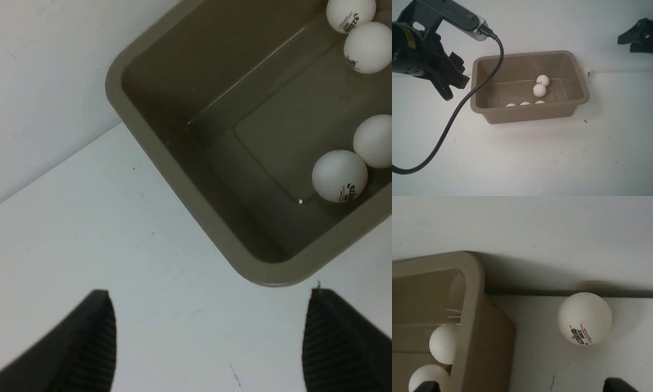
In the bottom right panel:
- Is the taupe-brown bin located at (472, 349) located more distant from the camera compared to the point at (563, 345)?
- no
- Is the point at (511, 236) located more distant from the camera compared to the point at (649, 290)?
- no
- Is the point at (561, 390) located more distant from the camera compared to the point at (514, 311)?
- no
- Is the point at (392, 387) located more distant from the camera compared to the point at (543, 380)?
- yes
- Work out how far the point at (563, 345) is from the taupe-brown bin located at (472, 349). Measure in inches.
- ~3.6 inches
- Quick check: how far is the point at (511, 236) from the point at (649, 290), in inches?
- ~4.5 inches
